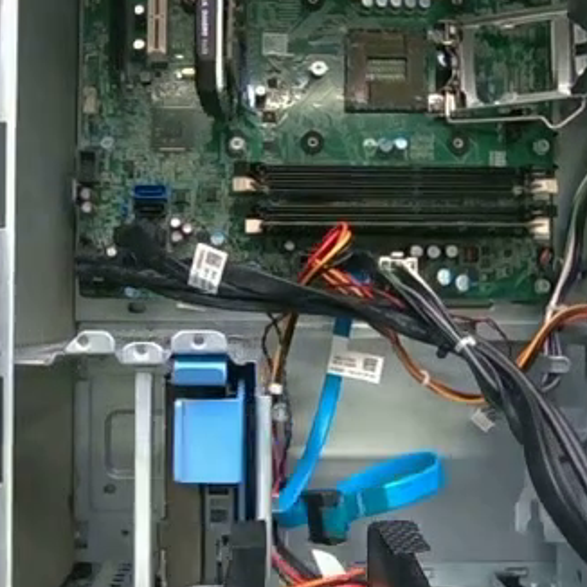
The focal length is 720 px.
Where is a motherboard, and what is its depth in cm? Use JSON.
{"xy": [328, 33], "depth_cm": 37.0}
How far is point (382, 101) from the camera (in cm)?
36.7
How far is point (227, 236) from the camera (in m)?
0.366
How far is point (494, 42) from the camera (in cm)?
36.9
